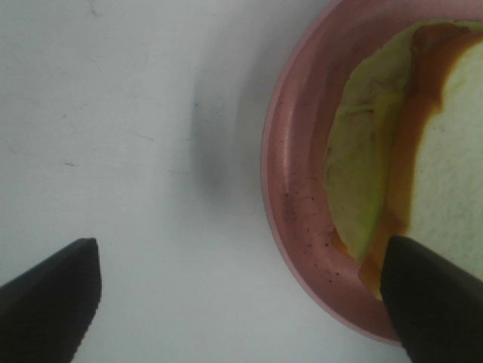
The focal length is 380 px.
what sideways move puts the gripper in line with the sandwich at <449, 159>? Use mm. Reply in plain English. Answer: Centering the tool tip on the sandwich at <449, 159> calls for a sideways translation of 93mm right.
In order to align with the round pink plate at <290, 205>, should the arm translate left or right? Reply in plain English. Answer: To line up with the round pink plate at <290, 205>, the gripper must shift right.
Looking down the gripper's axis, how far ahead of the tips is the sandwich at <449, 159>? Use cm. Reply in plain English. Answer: To be level with the sandwich at <449, 159>, the gripper must still advance 5.5cm.
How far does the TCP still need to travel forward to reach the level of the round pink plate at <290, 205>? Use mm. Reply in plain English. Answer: The axial distance from the jaws to the round pink plate at <290, 205> is 89mm.
